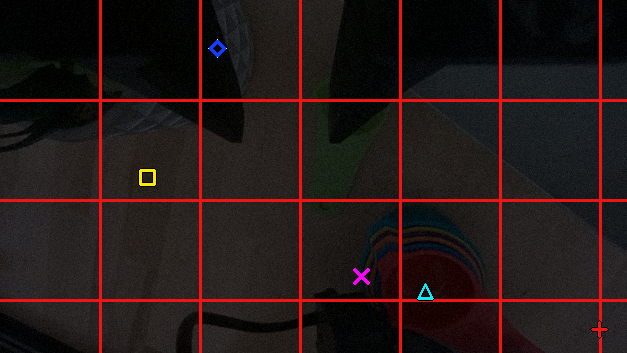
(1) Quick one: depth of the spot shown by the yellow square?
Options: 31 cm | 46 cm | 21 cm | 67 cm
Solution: 31 cm
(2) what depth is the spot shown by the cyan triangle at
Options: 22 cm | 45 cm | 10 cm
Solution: 22 cm
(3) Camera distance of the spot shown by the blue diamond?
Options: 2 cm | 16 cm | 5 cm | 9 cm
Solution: 9 cm
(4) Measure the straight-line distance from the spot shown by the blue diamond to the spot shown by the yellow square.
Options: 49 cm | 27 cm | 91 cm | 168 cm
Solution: 27 cm
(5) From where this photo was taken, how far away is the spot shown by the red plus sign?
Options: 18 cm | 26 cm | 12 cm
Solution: 26 cm
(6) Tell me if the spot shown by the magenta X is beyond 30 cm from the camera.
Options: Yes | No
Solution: No
